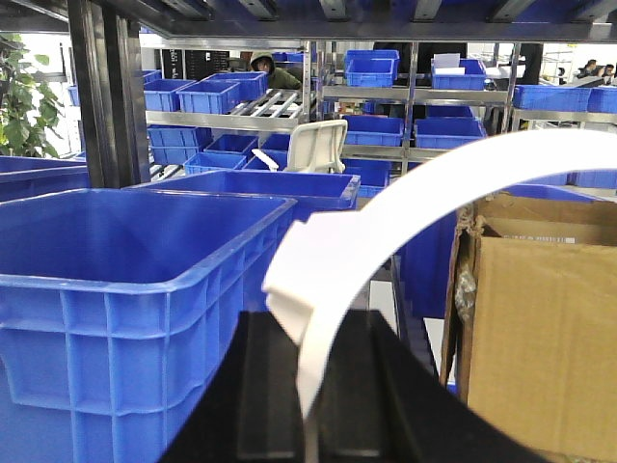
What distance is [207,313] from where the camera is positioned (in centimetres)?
32.9

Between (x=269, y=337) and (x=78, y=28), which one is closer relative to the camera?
(x=269, y=337)

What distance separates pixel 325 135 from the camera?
2705 mm

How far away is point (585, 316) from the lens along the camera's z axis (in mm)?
343

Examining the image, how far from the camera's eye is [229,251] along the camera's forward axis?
0.353 meters

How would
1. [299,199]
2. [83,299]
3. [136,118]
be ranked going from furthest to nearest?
[136,118] → [299,199] → [83,299]

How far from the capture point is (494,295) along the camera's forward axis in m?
0.357

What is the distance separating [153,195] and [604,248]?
573 millimetres

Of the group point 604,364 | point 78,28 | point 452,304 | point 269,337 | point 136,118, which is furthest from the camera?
point 136,118

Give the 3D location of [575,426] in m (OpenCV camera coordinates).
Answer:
(0.200, 0.158, 0.352)

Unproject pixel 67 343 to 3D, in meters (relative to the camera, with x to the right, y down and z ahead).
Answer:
(-0.140, 0.076, 0.279)

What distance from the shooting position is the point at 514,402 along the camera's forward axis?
14.21 inches

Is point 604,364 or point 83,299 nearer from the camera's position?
point 83,299

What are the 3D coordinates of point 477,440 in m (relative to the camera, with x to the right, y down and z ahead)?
(0.025, 0.032, 0.068)

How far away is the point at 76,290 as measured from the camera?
0.893 feet

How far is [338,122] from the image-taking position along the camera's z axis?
2730mm

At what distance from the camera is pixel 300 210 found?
70.2 cm

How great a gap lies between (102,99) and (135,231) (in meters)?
0.359

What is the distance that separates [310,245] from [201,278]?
0.660 ft

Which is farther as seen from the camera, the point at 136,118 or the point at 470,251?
the point at 136,118

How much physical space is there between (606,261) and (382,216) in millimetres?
307

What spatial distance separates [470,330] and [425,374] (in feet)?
1.011

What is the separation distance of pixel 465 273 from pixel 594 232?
15.5cm
